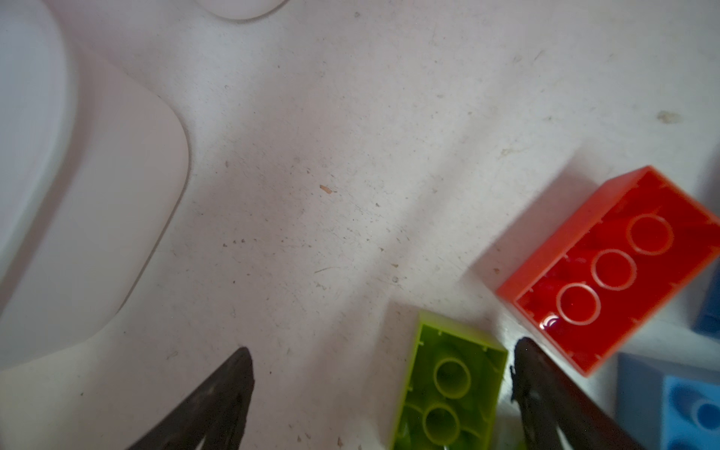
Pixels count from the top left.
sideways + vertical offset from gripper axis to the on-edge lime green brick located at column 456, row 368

Approximately 1.5 inches right and 0.2 inches down.

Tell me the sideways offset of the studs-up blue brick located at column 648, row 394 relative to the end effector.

4.0 inches right or so.

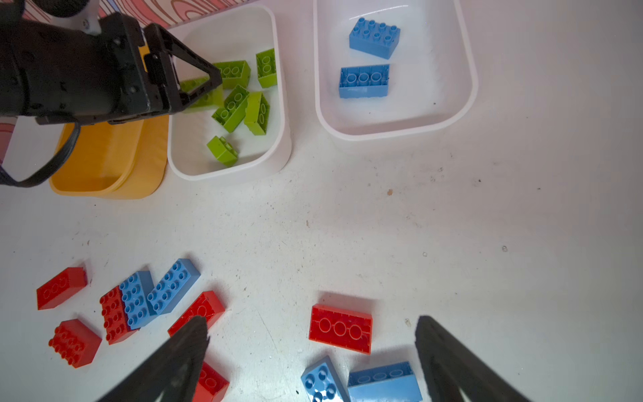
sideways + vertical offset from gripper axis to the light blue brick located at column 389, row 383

Approximately 3.0 inches right and 5.8 inches down.

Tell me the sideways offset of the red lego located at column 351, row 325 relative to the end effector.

1.8 inches right or so.

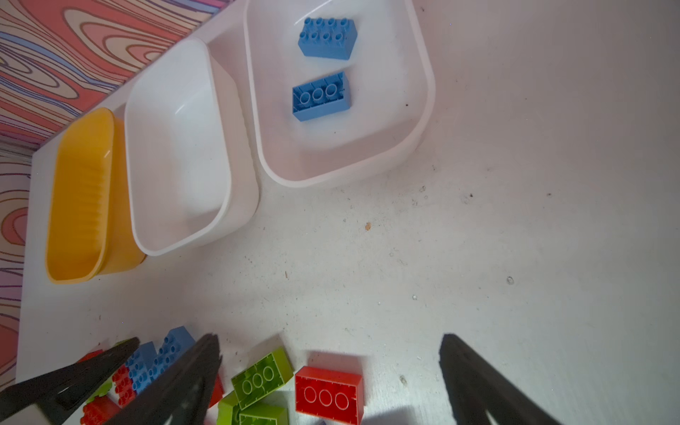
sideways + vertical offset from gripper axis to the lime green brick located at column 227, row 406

Approximately 4.1 inches left and 7.9 inches down.

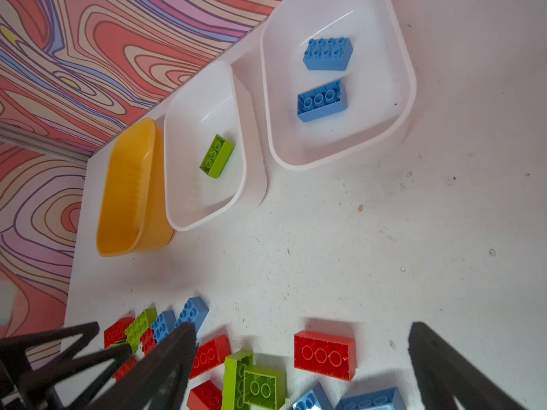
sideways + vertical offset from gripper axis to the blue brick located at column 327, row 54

Approximately 1.6 inches right and 4.6 inches up.

